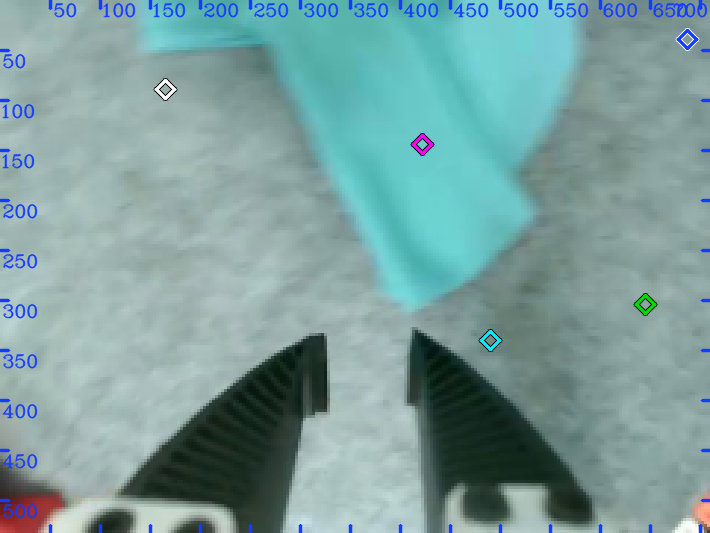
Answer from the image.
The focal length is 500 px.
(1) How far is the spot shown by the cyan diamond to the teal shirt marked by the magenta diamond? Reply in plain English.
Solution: Roughly 0.093 m.
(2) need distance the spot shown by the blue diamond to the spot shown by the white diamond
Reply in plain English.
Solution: Approximately 0.197 m.
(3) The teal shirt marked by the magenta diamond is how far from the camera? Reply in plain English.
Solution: Somewhere near 0.195 m.
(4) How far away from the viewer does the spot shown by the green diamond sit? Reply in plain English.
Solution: Somewhere near 0.216 m.
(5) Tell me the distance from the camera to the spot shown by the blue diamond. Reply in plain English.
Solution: That's 0.182 m.
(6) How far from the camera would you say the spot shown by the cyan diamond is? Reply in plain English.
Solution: The camera is 0.225 m from the spot shown by the cyan diamond.
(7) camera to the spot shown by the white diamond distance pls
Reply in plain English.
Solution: Depth: 0.198 m.
